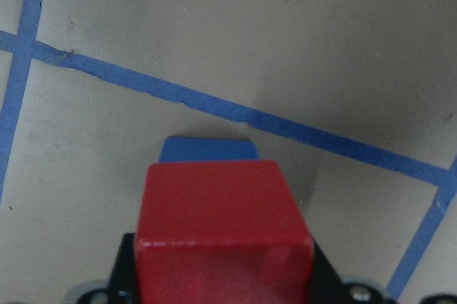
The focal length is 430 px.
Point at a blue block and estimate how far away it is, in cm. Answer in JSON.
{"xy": [211, 151], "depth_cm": 21.2}
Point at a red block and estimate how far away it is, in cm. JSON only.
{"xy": [223, 240], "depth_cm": 11.7}
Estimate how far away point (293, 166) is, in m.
0.228
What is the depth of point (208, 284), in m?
0.119
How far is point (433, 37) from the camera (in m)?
0.206
